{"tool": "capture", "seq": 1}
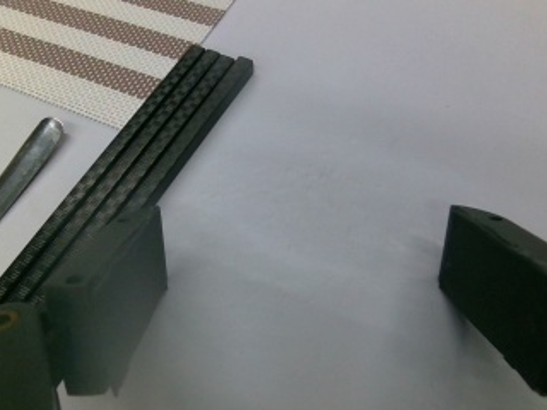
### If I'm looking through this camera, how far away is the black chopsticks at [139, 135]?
12.1 centimetres

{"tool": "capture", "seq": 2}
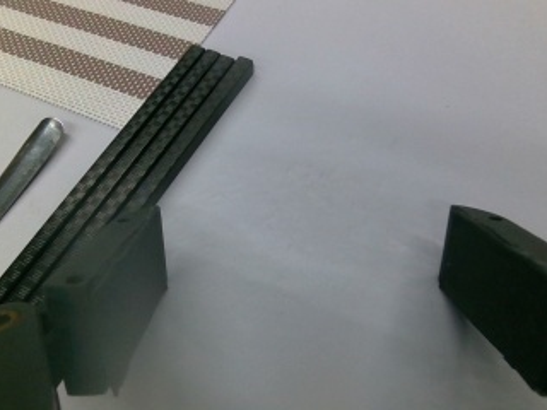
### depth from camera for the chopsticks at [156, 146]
11.9 centimetres

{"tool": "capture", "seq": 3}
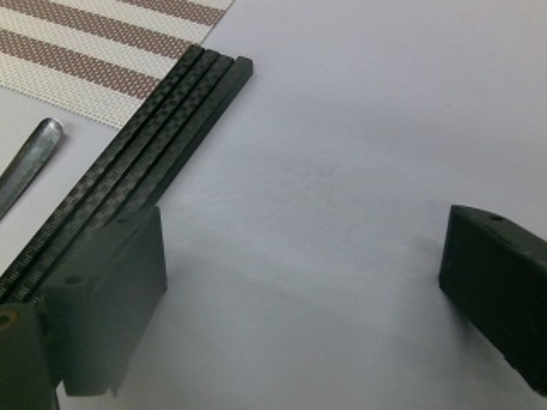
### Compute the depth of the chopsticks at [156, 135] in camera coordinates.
12.1 centimetres

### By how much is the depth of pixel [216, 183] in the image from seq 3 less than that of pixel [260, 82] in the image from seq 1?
2.0 centimetres

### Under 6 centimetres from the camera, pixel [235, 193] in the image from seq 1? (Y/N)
N

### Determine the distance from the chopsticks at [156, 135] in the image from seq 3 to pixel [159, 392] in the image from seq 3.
7.6 centimetres

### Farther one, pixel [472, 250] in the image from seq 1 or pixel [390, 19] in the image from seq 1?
pixel [390, 19] in the image from seq 1

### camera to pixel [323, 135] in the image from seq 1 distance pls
12.7 centimetres

